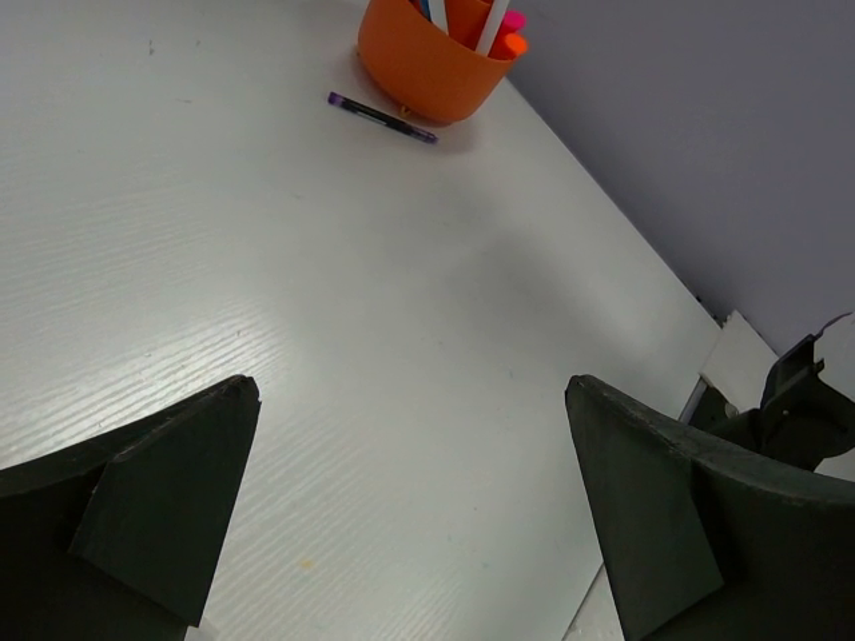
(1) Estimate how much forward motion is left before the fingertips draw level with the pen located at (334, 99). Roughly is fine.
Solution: about 37 cm
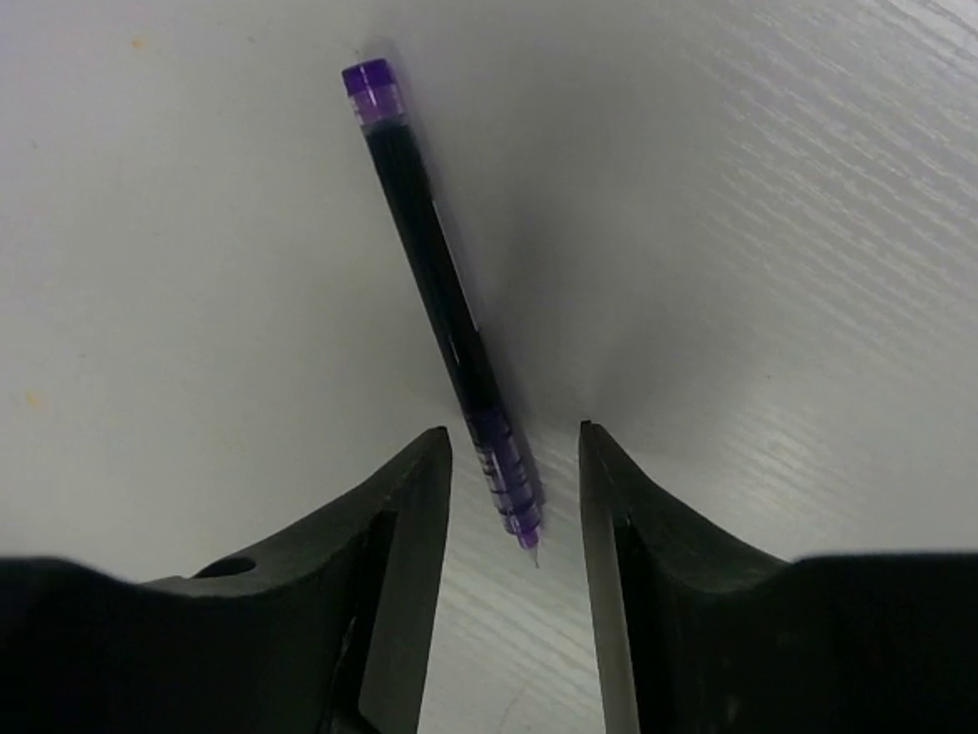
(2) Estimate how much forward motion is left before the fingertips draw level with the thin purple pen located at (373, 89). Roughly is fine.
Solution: about 4 cm
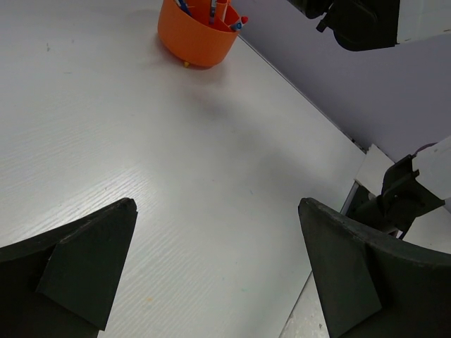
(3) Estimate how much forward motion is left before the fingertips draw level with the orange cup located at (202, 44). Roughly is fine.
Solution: about 40 cm
